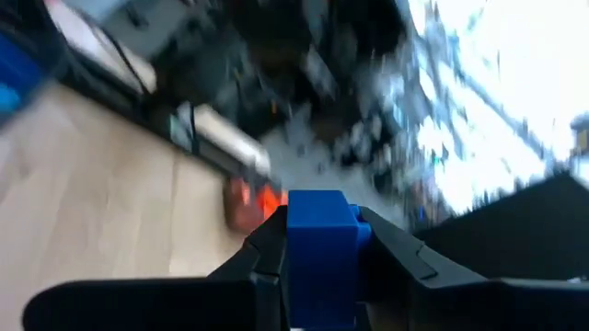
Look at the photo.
depth at the point at (x=541, y=67) ... 359 centimeters
the point at (x=520, y=22) depth estimate ... 364 centimeters
depth reading for the point at (x=433, y=97) ... 434 centimeters
the point at (x=250, y=102) depth ... 256 centimeters
the point at (x=440, y=99) depth ... 430 centimeters
